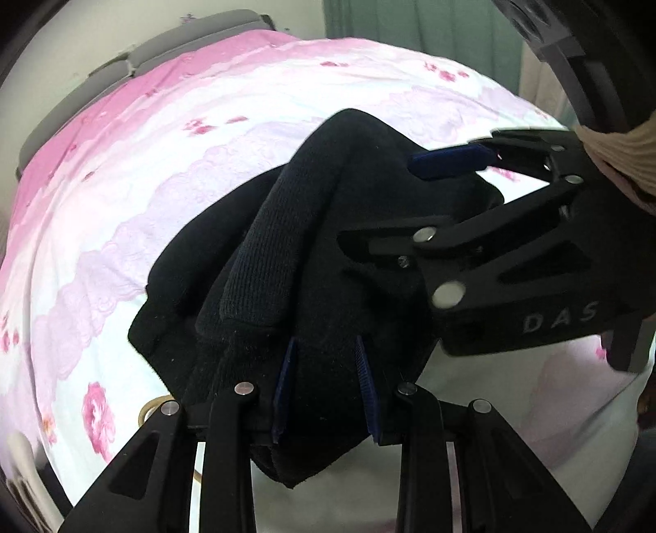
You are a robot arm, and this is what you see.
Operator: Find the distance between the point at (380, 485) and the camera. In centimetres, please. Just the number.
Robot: 12.0
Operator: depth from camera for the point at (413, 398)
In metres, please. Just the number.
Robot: 0.071
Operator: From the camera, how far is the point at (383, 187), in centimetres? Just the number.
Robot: 15.9
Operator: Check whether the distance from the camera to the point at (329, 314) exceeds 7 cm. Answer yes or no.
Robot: Yes.
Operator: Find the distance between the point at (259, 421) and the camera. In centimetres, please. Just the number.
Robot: 6.5
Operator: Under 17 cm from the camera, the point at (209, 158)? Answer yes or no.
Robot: No.
